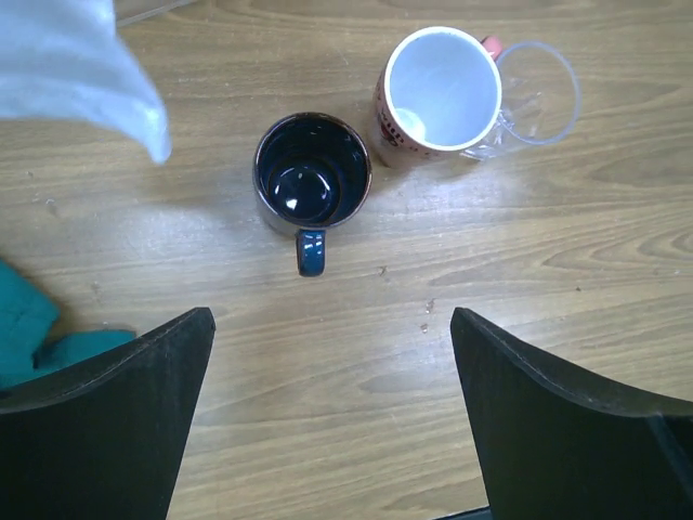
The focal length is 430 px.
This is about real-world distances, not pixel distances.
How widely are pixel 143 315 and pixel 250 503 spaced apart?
0.150 m

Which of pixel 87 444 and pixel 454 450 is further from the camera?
pixel 454 450

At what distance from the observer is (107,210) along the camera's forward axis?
0.279 metres

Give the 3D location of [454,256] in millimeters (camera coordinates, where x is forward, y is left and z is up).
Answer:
(324, -80, 7)

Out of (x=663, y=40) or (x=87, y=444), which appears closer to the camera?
(x=87, y=444)

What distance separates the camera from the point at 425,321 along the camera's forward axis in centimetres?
32.0

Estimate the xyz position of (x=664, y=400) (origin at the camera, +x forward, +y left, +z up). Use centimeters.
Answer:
(7.0, -5.3, -2.2)

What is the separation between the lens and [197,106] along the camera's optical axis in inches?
11.41

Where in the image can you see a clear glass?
[533,89]

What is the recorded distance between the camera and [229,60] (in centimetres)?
29.4

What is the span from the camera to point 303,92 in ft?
0.996

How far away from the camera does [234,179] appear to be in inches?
11.59

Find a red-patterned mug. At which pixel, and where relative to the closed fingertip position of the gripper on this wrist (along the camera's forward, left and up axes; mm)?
[439,91], offset (123, -64, 131)

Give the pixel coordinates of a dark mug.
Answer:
[312,179]

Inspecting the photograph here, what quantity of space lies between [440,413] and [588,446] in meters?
0.272

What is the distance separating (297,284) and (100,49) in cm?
21.5

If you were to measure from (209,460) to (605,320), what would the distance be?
12.89 inches

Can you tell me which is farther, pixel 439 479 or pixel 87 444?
pixel 439 479

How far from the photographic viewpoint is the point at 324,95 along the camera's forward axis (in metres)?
0.306

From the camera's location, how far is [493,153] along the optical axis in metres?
0.323
